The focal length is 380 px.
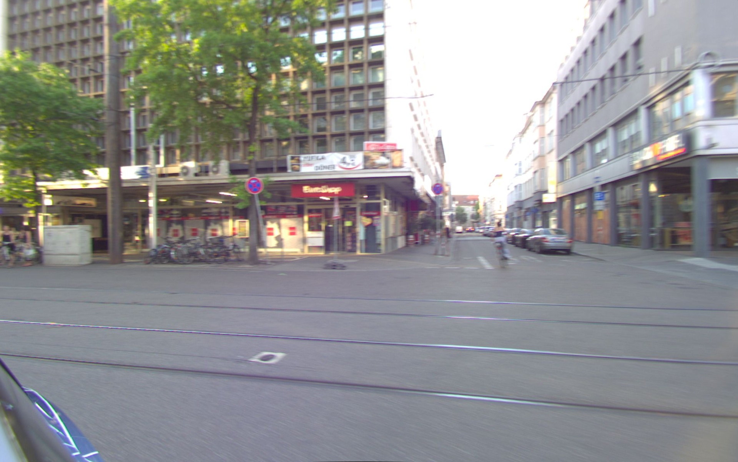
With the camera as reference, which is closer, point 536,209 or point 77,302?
point 77,302

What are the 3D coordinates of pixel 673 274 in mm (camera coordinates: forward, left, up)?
(11812, -9543, -1344)

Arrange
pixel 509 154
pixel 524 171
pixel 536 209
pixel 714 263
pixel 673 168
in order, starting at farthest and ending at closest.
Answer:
pixel 509 154
pixel 524 171
pixel 536 209
pixel 673 168
pixel 714 263

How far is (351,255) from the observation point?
1884 centimetres

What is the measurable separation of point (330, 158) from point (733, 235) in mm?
21382

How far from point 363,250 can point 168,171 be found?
36.1ft

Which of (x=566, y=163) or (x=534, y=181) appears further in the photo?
(x=534, y=181)

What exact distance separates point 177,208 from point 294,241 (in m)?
7.09

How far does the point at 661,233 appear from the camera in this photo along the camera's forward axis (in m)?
19.1

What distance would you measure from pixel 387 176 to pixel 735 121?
13.3 metres

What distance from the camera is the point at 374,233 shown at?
18777mm

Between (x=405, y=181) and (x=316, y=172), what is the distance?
4146mm

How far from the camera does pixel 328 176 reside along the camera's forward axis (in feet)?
55.1

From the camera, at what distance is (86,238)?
638 inches

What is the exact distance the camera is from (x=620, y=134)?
2275cm

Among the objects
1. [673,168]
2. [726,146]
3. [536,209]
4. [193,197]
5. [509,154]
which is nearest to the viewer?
[726,146]

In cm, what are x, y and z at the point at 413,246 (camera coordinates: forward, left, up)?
(2582, -338, -111)

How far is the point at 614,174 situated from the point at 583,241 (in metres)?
8.65

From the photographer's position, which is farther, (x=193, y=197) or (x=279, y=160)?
(x=193, y=197)

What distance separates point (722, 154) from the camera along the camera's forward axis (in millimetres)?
14831

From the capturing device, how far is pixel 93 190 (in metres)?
19.2

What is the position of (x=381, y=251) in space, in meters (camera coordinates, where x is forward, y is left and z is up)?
(18.41, -0.85, -1.02)

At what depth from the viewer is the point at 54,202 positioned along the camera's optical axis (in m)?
19.7
